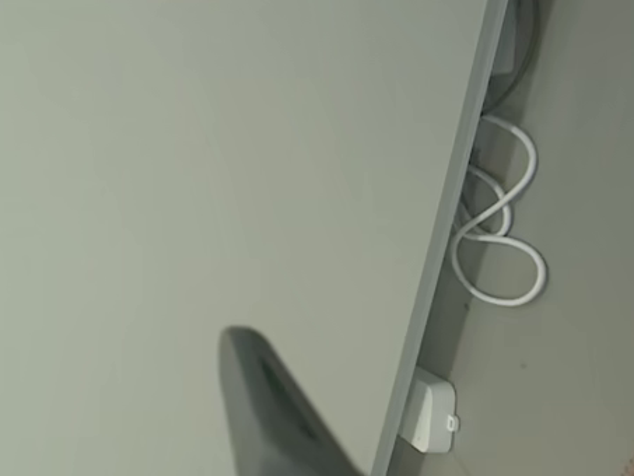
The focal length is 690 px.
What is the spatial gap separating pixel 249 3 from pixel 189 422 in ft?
1.57

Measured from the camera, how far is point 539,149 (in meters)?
0.80

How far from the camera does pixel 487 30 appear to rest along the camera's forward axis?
2.468ft

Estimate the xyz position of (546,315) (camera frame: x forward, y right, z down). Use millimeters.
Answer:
(791, 222, 82)

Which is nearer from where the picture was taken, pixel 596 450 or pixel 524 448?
pixel 596 450

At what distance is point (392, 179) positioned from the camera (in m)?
0.78

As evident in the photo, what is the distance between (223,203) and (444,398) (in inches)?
15.94

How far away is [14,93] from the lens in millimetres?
606

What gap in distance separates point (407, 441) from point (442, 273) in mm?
226

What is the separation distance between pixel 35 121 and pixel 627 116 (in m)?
0.52

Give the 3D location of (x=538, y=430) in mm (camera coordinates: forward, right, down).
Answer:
(799, 222, 203)

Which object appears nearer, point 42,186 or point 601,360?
point 42,186

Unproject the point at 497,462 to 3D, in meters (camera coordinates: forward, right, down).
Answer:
(0.855, 0.198, 0.257)

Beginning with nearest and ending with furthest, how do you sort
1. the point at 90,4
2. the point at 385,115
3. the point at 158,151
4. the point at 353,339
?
1. the point at 90,4
2. the point at 158,151
3. the point at 385,115
4. the point at 353,339

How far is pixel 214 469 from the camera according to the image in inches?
34.36

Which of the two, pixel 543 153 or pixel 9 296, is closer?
pixel 9 296

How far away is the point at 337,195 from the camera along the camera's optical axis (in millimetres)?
768

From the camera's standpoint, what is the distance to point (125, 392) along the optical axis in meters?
0.78

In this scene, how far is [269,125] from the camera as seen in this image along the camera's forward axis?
0.71m

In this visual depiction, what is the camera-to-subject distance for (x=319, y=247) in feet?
2.58

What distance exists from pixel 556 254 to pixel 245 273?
303 mm

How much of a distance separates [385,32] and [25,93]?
343mm

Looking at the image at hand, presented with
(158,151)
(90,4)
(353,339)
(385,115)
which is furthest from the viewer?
(353,339)
